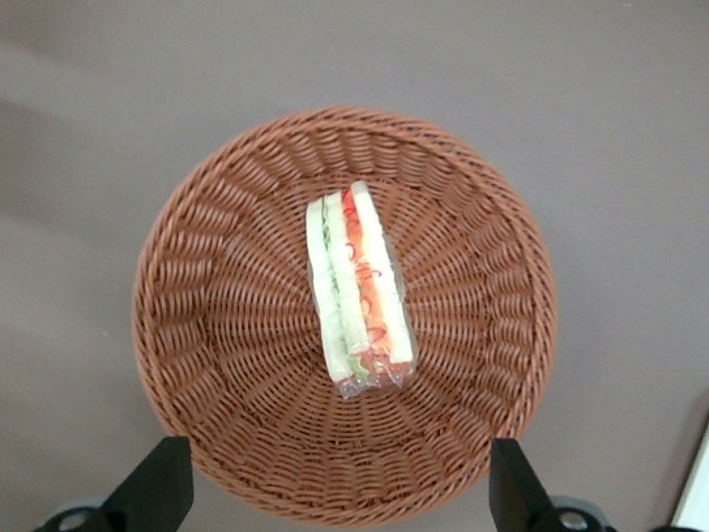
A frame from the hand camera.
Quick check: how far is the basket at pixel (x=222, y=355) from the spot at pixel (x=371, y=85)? The spot at pixel (x=371, y=85) lies at a distance from the basket at pixel (x=222, y=355) of about 24 centimeters.
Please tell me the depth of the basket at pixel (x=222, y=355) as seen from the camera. The basket at pixel (x=222, y=355) appears at a camera distance of 40 centimeters.
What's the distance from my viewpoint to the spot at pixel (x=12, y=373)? The estimated depth of the spot at pixel (x=12, y=373) from the camera is 41 centimeters.
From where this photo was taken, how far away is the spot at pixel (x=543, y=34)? The distance between the lens and the spot at pixel (x=543, y=34) is 39 centimeters.
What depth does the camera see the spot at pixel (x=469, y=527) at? The spot at pixel (x=469, y=527) is at a depth of 41 centimeters.
